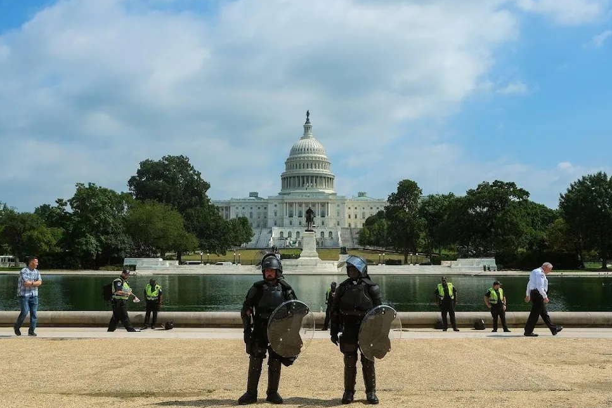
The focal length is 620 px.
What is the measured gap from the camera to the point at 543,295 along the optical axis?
43.2 ft

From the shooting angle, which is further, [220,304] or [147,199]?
[147,199]

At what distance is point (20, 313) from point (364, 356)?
9365mm

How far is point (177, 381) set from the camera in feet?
28.5

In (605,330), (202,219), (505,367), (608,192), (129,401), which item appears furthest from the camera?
(202,219)

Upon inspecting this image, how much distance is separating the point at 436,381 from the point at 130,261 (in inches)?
2115

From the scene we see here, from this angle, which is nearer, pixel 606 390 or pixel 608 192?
pixel 606 390

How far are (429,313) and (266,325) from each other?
8.96 metres

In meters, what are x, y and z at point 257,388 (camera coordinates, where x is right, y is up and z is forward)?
(-0.66, -2.51, 8.43)

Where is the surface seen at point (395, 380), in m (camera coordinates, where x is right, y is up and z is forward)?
(1.26, -2.49, 8.72)

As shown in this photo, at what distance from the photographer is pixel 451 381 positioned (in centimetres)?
855

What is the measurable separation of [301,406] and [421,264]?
54.3 m

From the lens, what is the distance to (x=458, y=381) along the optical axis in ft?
28.1

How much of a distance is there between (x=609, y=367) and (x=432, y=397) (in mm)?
3663

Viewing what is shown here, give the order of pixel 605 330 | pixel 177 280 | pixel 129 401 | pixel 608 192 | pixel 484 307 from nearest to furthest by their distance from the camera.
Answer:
pixel 129 401, pixel 605 330, pixel 484 307, pixel 177 280, pixel 608 192

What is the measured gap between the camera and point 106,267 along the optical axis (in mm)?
58137

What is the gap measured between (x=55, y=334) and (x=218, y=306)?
9.43 m

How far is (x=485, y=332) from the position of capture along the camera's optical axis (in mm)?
14390

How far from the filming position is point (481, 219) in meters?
65.5

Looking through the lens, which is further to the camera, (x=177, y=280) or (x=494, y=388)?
(x=177, y=280)

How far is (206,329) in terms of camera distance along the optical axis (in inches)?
597

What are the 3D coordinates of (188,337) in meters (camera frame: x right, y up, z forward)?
(-2.53, -2.87, 13.29)

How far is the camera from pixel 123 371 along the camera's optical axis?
9.36m
